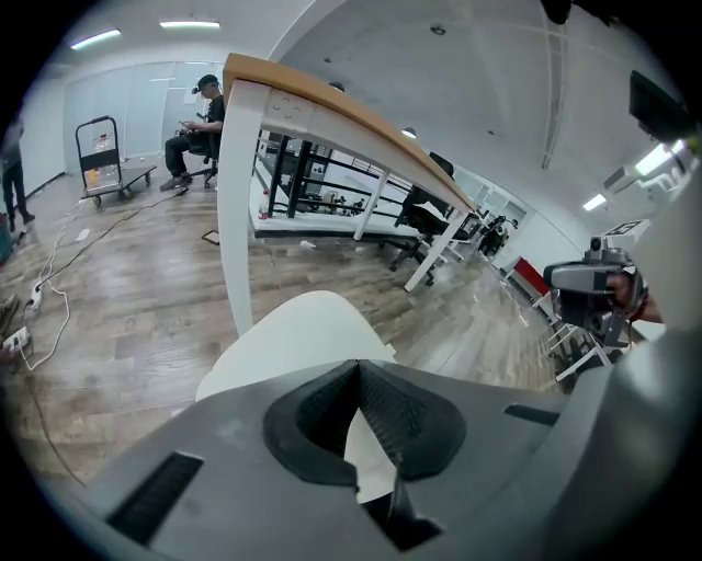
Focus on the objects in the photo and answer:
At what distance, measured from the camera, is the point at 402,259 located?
1.48 metres

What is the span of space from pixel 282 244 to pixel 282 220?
0.22 m

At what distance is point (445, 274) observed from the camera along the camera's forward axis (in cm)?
184.4

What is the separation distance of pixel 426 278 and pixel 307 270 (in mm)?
1130

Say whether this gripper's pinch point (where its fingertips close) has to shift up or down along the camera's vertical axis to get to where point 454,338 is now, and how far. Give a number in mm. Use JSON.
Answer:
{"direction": "down", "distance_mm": 375}

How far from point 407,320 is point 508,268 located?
4751 mm

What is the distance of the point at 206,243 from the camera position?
0.83 metres

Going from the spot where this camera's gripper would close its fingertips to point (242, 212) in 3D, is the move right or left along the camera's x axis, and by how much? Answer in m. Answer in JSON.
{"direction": "left", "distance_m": 0.193}

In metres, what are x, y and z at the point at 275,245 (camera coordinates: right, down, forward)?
(-0.550, -0.232, 1.072)

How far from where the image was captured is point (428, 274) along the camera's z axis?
4.757 feet

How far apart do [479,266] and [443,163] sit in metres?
2.49

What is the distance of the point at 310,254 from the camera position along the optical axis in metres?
1.15

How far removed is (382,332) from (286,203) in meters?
1.35

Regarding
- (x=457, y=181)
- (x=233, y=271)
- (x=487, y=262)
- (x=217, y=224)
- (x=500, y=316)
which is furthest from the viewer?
(x=457, y=181)

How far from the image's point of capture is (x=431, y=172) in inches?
16.06

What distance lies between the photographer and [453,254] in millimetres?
2671

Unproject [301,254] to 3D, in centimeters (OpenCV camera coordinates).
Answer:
(-37.6, -17.2, 111.0)

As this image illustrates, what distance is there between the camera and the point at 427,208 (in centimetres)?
146.5

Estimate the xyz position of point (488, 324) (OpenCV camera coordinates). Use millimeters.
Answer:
(1365, 468, 1402)

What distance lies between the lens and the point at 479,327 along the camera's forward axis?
1.31 meters

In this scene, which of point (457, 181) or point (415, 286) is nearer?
point (415, 286)

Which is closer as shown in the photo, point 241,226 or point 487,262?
point 241,226

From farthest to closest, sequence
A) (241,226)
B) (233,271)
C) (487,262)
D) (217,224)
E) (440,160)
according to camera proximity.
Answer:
(487,262) → (440,160) → (217,224) → (233,271) → (241,226)

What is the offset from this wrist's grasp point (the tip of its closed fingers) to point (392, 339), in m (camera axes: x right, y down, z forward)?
(0.194, 0.276, 0.762)

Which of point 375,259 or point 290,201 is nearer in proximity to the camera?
point 290,201

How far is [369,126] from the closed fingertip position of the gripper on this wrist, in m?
0.34

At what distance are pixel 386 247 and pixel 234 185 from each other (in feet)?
5.39
